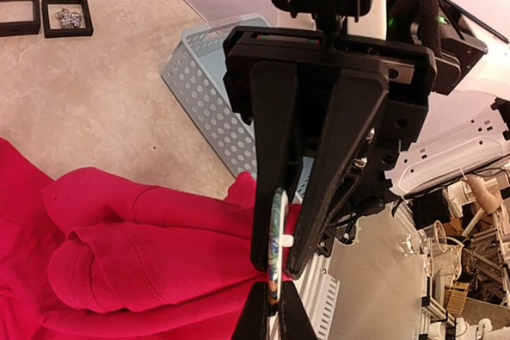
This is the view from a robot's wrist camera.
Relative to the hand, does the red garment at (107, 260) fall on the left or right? Left, no doubt.
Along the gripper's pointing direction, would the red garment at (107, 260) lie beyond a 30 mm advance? No.
